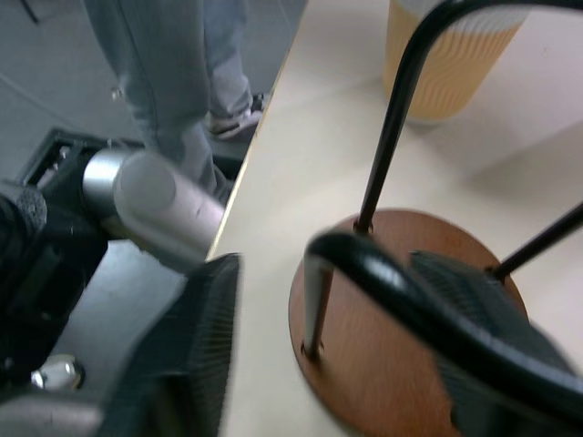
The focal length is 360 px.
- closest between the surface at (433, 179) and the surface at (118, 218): the surface at (433, 179)
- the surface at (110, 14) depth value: 55.6 cm
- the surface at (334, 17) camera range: 27.6 cm
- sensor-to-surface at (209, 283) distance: 7.9 cm
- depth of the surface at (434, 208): 19.8 cm
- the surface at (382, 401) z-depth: 14.2 cm
